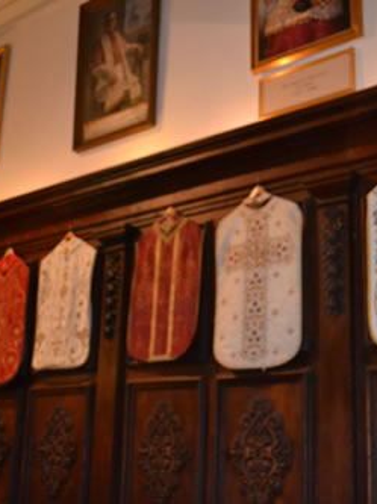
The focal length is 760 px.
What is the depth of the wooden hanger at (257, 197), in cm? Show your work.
Edges: (262, 186), (247, 206)
True size ≈ 16.7 cm
Size in pixels = √((262 - 247)² + (206 - 186)²) = 25 px
Depth = focal length × true size / size in pixels = 760 × 16.7 / 25 = 507.7 cm
